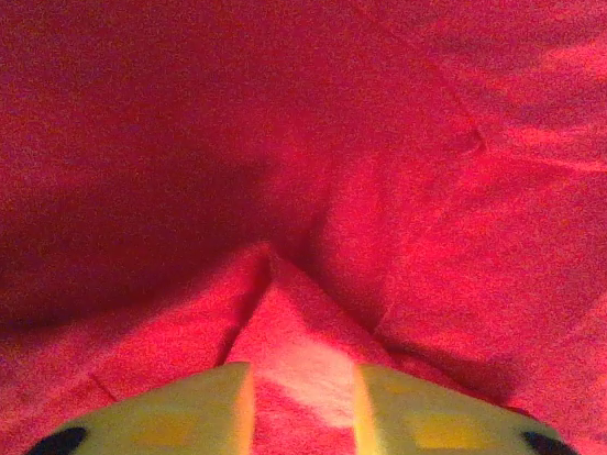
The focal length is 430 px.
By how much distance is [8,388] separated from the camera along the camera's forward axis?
0.13 metres

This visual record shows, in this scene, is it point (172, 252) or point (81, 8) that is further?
point (172, 252)

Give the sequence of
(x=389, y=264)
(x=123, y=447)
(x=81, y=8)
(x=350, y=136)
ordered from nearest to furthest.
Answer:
(x=123, y=447), (x=81, y=8), (x=350, y=136), (x=389, y=264)

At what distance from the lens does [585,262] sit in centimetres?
18.2

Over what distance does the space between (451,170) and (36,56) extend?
0.429ft

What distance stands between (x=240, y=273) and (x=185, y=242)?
0.02 m

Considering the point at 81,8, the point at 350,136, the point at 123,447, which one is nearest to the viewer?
the point at 123,447

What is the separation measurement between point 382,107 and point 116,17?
0.08m

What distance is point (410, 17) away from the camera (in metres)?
0.13

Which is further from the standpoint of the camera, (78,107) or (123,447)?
(78,107)

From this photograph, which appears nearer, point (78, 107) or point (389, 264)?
point (78, 107)

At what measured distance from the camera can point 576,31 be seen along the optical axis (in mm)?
144

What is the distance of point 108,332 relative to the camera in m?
0.14

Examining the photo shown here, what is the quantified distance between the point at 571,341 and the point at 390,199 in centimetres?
12.1

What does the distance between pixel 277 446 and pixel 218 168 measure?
0.379ft

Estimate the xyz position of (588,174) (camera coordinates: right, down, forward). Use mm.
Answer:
(111, -21, 166)

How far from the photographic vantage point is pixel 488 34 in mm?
136

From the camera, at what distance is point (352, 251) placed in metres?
0.15

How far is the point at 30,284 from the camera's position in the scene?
0.13 m

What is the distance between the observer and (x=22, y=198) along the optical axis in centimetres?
12.3

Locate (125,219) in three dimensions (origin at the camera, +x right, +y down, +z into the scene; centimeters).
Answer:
(-5.5, -0.3, 13.2)

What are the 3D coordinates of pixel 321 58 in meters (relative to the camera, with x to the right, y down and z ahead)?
(0.005, -0.050, 0.127)

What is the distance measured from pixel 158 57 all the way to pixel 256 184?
46mm
